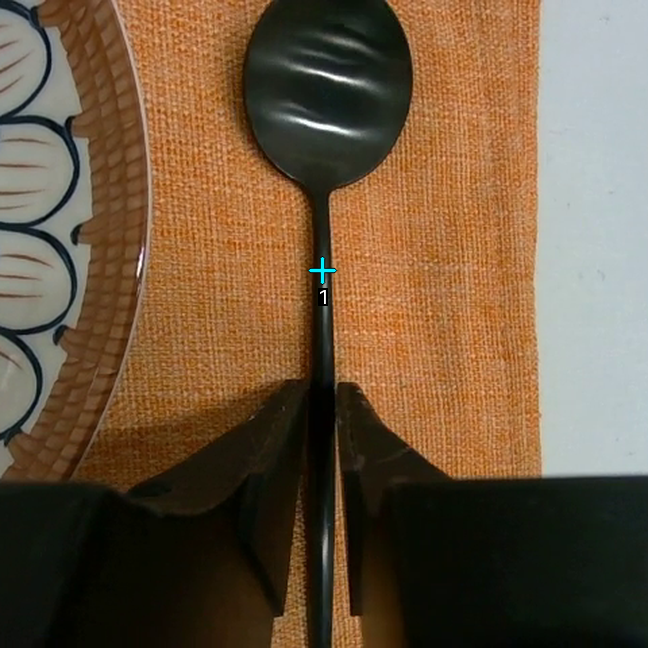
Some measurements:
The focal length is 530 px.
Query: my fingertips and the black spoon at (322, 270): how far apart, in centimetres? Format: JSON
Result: {"estimate_cm": 3.3}
